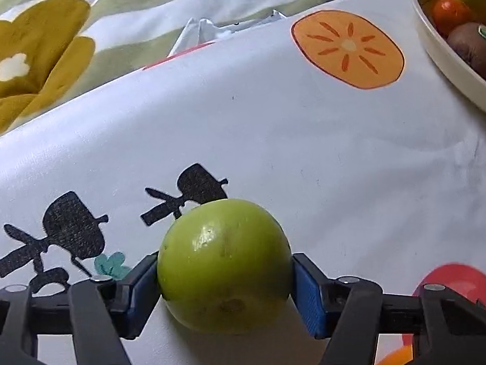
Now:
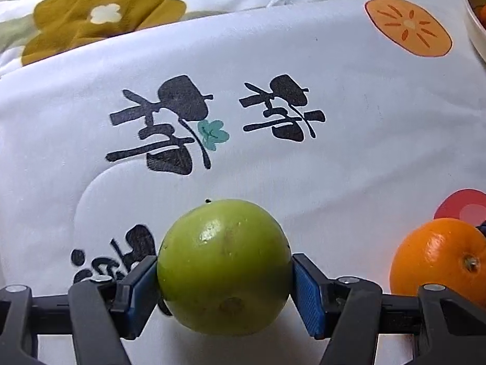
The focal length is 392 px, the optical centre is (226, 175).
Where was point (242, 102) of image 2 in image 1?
[145, 218]
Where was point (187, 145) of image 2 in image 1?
hidden
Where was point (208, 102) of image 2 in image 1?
[103, 227]
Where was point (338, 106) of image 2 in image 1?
[269, 195]
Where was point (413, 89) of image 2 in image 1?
[362, 143]
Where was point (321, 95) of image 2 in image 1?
[246, 184]
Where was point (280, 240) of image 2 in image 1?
on the gripper
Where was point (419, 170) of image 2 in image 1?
[379, 260]
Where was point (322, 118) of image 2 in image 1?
hidden
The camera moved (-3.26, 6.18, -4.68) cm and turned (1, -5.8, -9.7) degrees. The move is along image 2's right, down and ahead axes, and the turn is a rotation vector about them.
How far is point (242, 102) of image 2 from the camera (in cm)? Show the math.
Same point in image 1: (145, 218)
Lens distortion: small
Without the rotation = (145, 218) rotated by (-1, 5.8, 9.7) degrees = (179, 213)
Disparity in y = 213 - 102 = 111 px
Pixels from centre = 213 - 175 = 38 px
Depth = (focal length · move down - pixels from centre · move ahead) / disparity = (392 · 6.18 - 38 · (-4.68)) / 111 = (2422.56 - (-177.84)) / 111 = 2600.4 / 111 = 23.4 cm
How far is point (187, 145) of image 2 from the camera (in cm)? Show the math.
Same point in image 1: hidden, so can't triangulate
Estimated depth ≈ 21.2 cm
